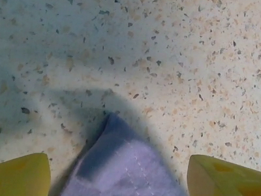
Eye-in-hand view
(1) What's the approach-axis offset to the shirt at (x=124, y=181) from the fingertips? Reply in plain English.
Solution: Looking down the gripper's axis, the fingertips are behind the shirt at (x=124, y=181) by 0.7 inches.
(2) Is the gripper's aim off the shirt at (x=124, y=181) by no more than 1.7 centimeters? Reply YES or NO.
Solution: NO
